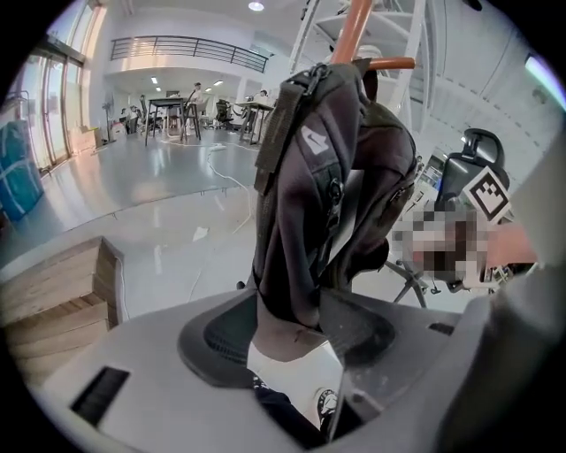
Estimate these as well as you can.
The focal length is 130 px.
Find the distance between the spot at (x=391, y=259) and the camera. (in millimeters) 1151
What's the camera depth reading for the spot at (x=237, y=189) (millimeters)? 844
what depth is the spot at (x=252, y=244) at
(in millimeters) 860
Checking: how far is the spot at (x=252, y=244) from the spot at (x=183, y=301) (millimeters)? 512
Does the spot at (x=183, y=301) fall at a range of less than 1000 millimetres from the camera? (Y/N) Y
